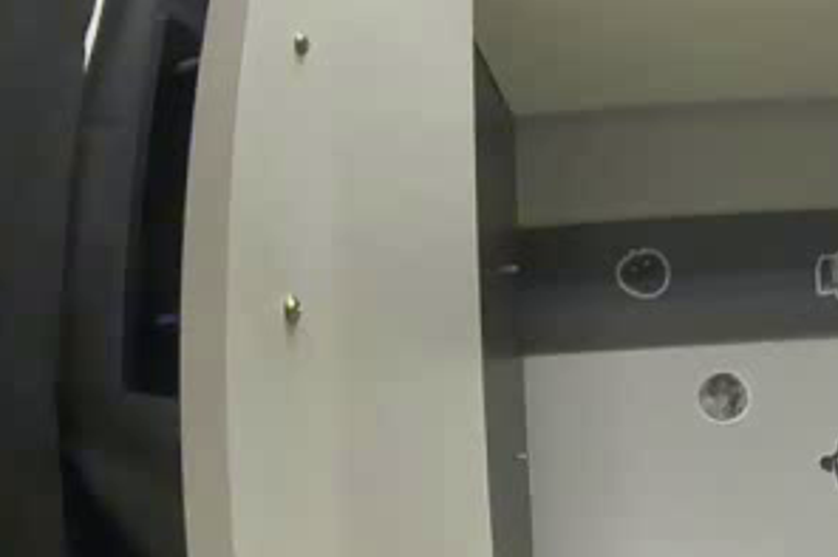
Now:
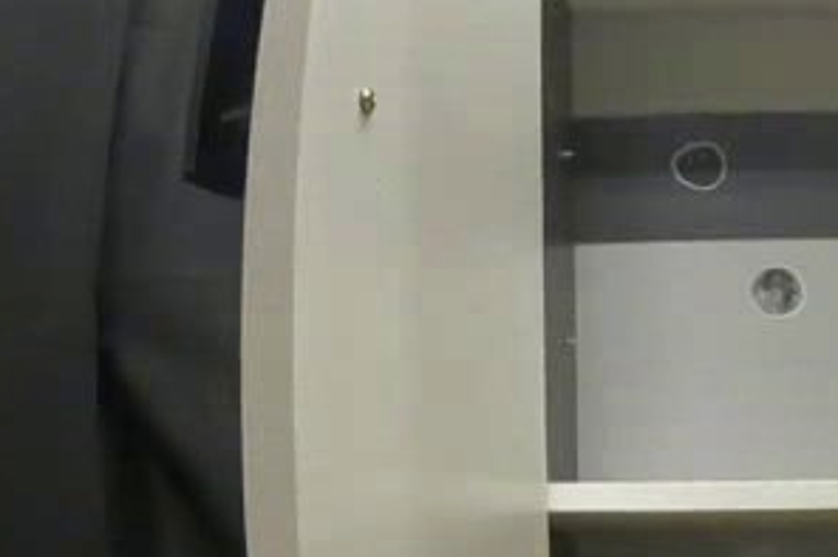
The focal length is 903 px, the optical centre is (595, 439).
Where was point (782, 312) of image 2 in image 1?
[729, 417]
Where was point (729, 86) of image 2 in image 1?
[668, 188]
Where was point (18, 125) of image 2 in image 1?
out of view
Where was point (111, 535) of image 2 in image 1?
out of view
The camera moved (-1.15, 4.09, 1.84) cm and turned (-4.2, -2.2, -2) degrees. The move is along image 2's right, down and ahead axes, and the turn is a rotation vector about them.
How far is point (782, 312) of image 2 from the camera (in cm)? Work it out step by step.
In image 1: (729, 417)
Lens distortion: too large to triangulate
Estimated depth ≈ 67.4 cm
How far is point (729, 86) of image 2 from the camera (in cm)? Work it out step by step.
In image 1: (668, 188)
Lens distortion: too large to triangulate
Estimated depth ≈ 67.2 cm
